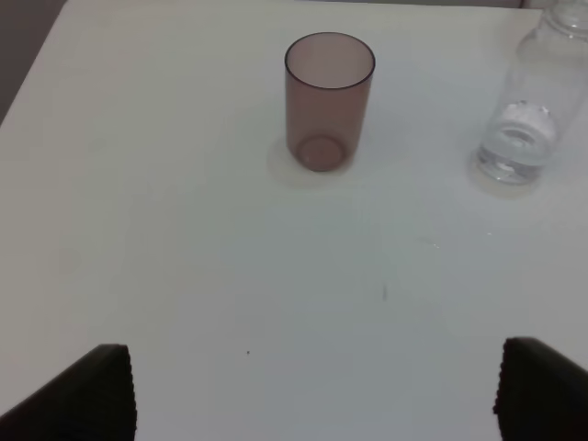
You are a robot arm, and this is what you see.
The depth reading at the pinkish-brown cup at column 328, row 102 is 39.3 centimeters.
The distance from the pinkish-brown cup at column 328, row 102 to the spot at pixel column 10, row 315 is 25.7 centimeters.
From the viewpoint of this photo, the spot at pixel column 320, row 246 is 41.4 centimeters away.
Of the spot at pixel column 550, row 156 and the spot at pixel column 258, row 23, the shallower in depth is the spot at pixel column 550, row 156.
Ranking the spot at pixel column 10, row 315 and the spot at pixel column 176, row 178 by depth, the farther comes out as the spot at pixel column 176, row 178.
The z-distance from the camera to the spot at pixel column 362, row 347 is 36.4 centimeters.
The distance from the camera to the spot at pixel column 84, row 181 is 44.5 centimeters.
